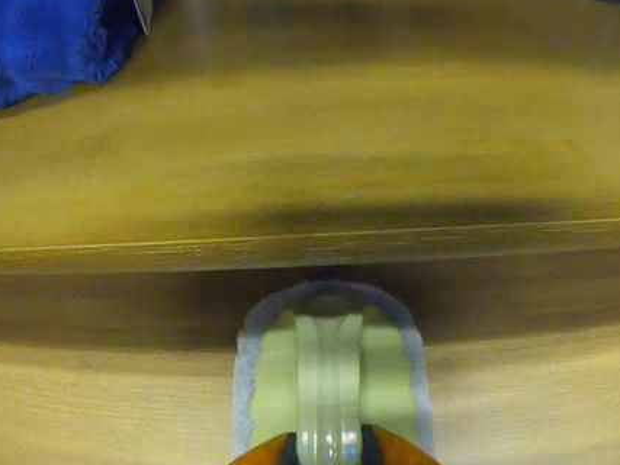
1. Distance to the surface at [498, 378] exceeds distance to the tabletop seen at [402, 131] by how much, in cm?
About 5 cm further away.
